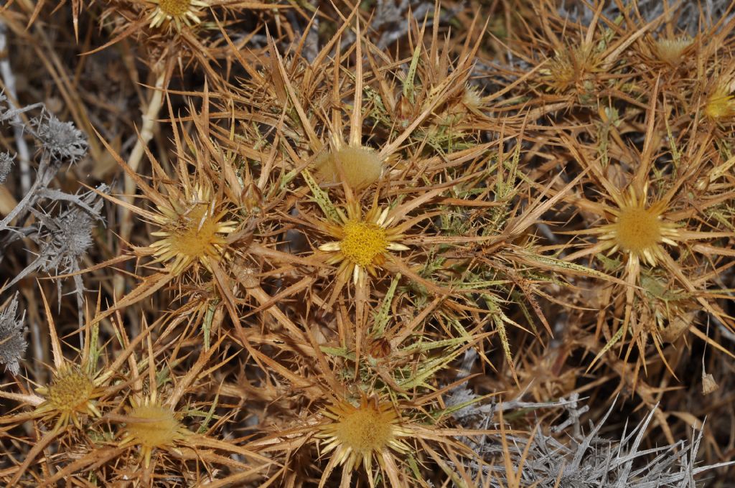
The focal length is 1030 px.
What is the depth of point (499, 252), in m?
0.322
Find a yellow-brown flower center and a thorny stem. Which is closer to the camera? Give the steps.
Yellow-brown flower center: at (366, 429), depth ~ 30.8 cm
Thorny stem: at (136, 163), depth ~ 39.2 cm
Compare the depths: 30.8 < 39.2
Answer: yellow-brown flower center
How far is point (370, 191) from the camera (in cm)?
31.2
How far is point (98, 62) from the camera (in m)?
0.495
